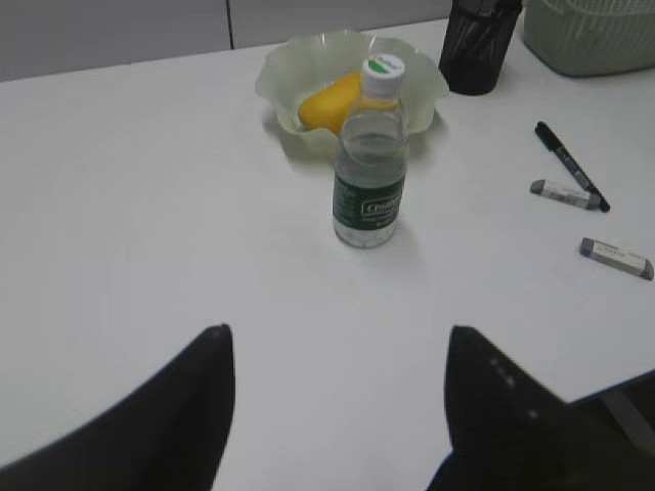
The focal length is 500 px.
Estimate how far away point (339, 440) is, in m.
0.345
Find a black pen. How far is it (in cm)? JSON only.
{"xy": [551, 142], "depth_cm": 57.1}
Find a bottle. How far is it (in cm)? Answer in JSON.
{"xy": [372, 166], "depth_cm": 39.2}
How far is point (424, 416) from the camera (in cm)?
35.9
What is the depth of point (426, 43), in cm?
72.6
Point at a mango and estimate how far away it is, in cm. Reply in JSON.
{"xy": [323, 109], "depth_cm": 53.6}
